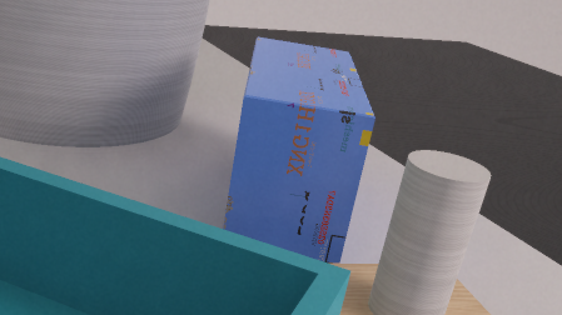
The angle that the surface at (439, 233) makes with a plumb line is 0 deg.
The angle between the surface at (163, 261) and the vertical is 0 deg.
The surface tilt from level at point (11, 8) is 86 deg.
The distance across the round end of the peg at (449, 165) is 3 cm.
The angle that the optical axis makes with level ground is 20 deg.
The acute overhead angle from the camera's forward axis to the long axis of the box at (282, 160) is 3 deg.
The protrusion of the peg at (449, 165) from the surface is 7 cm.
